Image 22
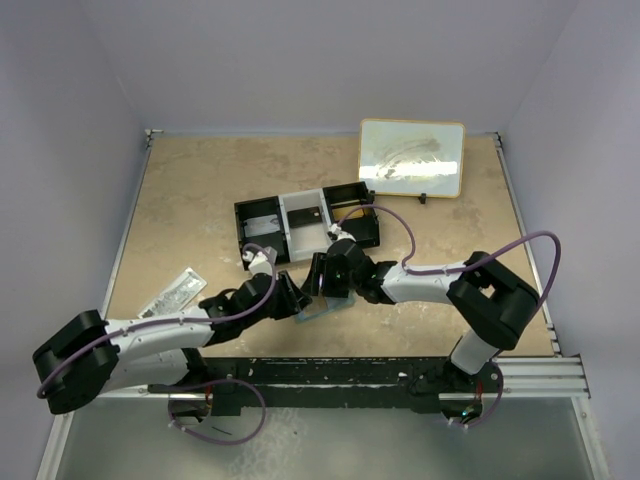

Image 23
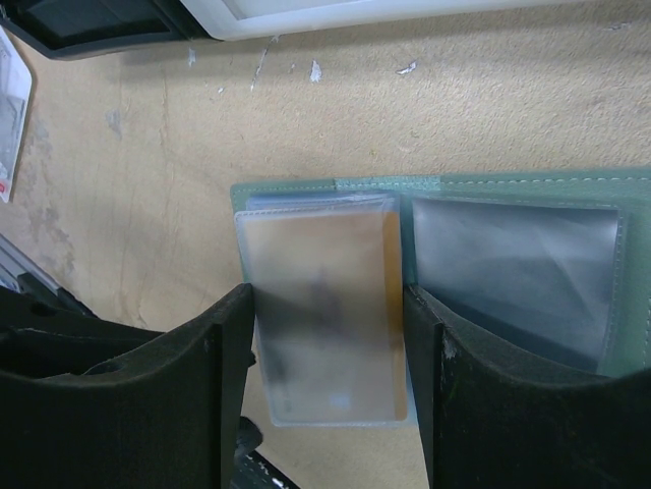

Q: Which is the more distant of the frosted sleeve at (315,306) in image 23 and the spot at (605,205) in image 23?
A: The frosted sleeve at (315,306) in image 23
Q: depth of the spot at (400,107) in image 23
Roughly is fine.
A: 132 millimetres
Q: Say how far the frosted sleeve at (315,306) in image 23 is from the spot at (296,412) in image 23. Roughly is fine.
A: 49 millimetres
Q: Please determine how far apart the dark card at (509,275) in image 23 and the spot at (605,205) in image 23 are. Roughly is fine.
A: 32 millimetres
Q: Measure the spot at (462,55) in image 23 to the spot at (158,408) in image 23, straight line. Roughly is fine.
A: 118 millimetres
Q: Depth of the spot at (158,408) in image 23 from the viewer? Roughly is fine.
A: 65 millimetres
